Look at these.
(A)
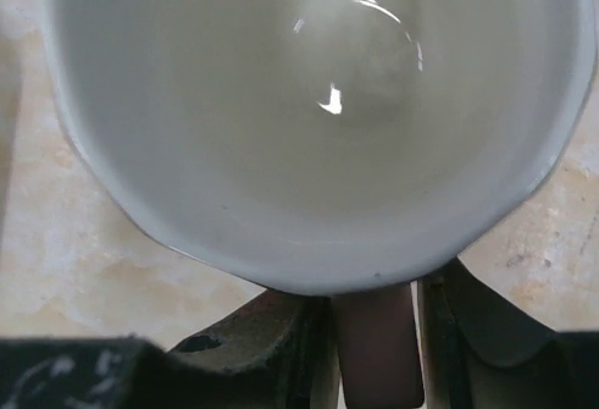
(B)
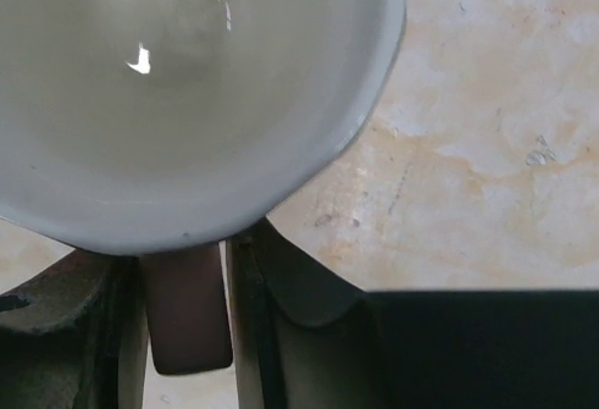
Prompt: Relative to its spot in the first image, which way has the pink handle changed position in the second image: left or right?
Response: left

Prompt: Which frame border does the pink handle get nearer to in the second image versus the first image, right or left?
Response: left

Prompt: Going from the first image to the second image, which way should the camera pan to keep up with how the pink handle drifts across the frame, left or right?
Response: left

